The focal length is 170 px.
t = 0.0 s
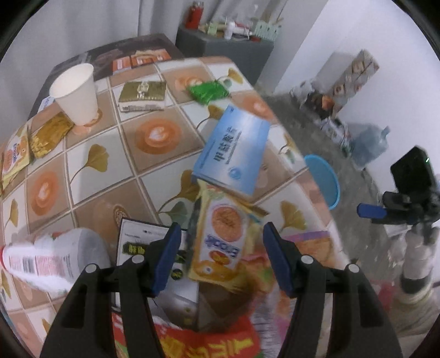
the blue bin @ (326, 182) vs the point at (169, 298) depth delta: 57.4cm
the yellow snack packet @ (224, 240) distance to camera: 15.2cm
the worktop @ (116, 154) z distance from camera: 19.2cm
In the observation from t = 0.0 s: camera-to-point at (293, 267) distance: 7.0cm
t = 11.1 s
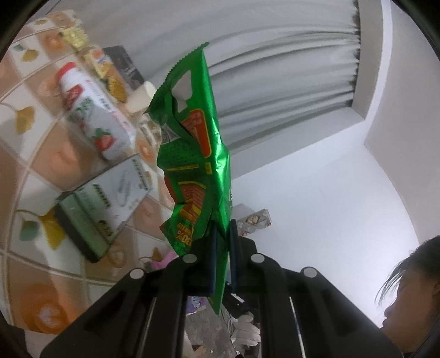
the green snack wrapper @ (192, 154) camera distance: 10.3cm
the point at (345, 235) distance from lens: 150.2cm
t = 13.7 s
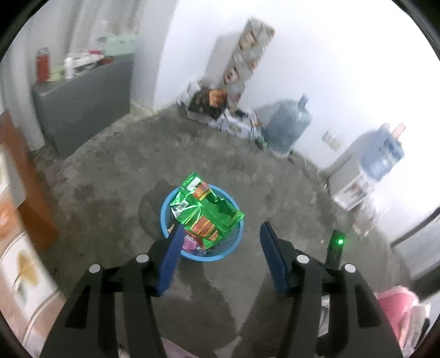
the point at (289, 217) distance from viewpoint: 90.2cm
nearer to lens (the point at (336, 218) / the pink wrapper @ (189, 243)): the pink wrapper @ (189, 243)
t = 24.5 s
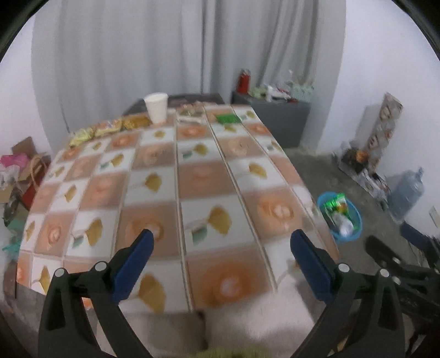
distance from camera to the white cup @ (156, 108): 43.8cm
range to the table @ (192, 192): 28.0cm
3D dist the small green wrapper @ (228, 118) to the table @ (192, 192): 32.6cm
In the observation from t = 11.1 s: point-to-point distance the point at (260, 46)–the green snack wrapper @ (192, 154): 126.5cm
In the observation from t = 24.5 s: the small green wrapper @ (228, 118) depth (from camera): 50.7cm
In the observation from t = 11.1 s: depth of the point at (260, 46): 86.9cm
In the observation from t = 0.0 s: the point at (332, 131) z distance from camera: 111.5cm
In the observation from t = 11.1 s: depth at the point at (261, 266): 6.8cm
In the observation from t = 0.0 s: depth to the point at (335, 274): 6.3cm
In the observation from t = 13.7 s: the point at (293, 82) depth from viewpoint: 98.5cm
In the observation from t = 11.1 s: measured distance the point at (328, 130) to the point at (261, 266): 198.0cm
